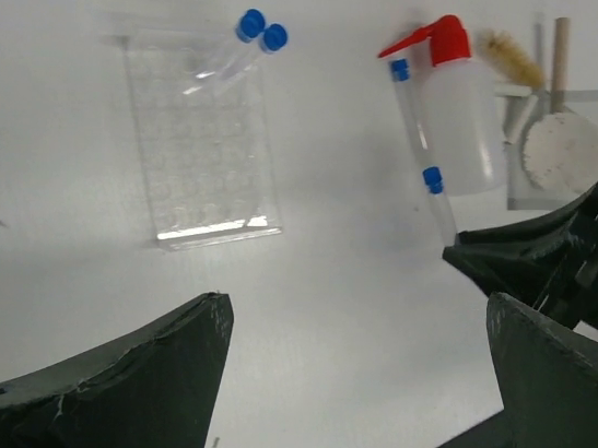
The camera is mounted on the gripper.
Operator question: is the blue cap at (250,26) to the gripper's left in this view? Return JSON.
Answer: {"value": true}
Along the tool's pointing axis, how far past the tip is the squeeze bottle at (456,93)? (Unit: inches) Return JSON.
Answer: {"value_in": 10.5}
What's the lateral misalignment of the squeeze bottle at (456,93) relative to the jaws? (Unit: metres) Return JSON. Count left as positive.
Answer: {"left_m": -0.078}
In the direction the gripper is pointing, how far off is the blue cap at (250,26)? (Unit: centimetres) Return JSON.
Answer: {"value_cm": 16.9}
